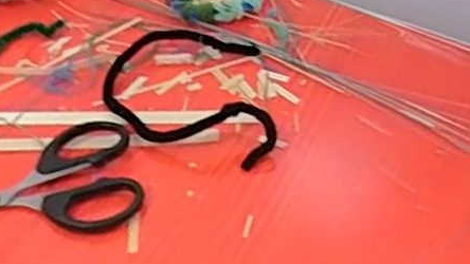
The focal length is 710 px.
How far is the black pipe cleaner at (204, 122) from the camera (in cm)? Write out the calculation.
Opposite edges: (108, 110), (266, 111)
Physical size ≈ 9.7 cm
Apparent size = sqrt((266 - 108)^2 + (111 - 110)^2) = 158 px
Distance from the camera = focal length * physical size / apparent size = 710 * 9.7 / 158 = 43.6 cm
